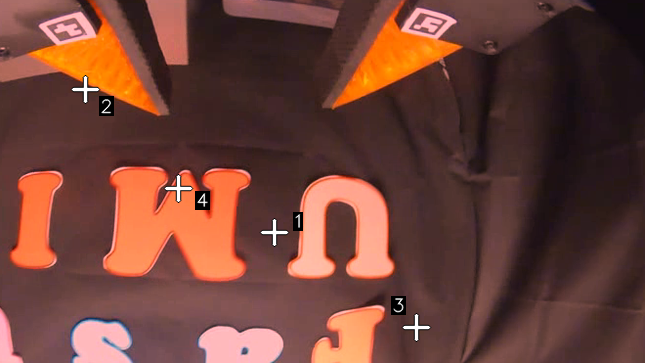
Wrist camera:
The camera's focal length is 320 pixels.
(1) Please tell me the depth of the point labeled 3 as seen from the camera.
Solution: 0.931 meters or so.
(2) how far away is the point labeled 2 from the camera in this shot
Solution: That's 0.715 meters.
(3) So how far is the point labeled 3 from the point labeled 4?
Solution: About 0.906 meters apart.
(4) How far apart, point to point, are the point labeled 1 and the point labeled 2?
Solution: It comes to 0.760 meters.
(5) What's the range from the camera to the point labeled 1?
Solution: 0.826 meters or so.
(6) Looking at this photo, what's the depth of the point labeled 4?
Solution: Looks like 0.757 meters.
